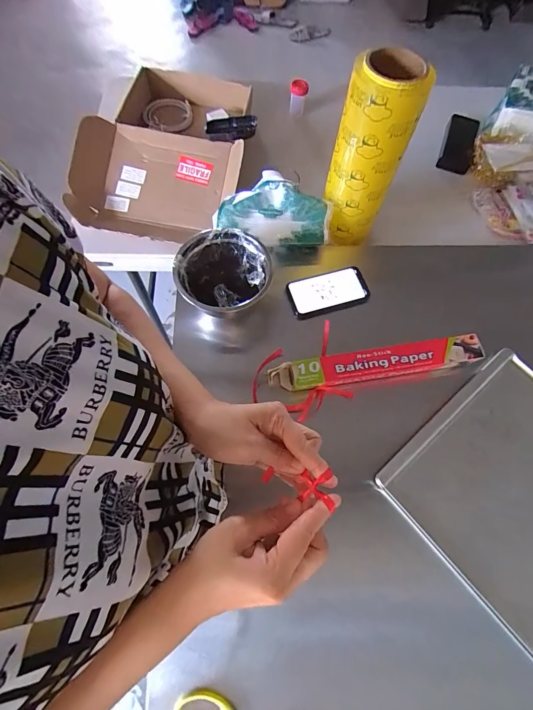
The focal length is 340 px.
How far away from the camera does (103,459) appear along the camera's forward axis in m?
0.226

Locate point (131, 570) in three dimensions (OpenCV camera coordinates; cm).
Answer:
(-8.9, 14.3, 22.5)

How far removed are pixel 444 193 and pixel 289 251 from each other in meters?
0.438

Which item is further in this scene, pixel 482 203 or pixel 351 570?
pixel 482 203

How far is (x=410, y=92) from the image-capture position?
0.446 meters

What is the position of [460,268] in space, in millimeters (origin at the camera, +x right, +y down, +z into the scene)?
(397, -178, 698)

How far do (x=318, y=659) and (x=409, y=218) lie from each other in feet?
2.738

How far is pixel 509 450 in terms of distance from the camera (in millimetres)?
546

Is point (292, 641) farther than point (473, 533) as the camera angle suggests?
No

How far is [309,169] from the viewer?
1.012 meters

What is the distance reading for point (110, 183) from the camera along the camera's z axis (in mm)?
752

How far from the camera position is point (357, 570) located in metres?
0.474

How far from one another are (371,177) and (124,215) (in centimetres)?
51.0

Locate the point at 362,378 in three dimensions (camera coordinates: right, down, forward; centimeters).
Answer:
(15.5, 3.8, 55.1)

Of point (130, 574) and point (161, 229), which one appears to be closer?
point (130, 574)

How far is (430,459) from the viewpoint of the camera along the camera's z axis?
53.9 cm

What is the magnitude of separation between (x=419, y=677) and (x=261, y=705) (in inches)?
8.03

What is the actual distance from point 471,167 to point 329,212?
0.453 metres

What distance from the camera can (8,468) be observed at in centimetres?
17.3

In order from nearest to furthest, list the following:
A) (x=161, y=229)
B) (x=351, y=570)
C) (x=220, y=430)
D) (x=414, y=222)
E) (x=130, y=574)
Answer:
(x=130, y=574) → (x=220, y=430) → (x=351, y=570) → (x=161, y=229) → (x=414, y=222)

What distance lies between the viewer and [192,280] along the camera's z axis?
57.3 cm

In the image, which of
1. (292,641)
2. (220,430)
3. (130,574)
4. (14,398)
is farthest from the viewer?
(292,641)

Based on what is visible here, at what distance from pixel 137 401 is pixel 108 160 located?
734 mm
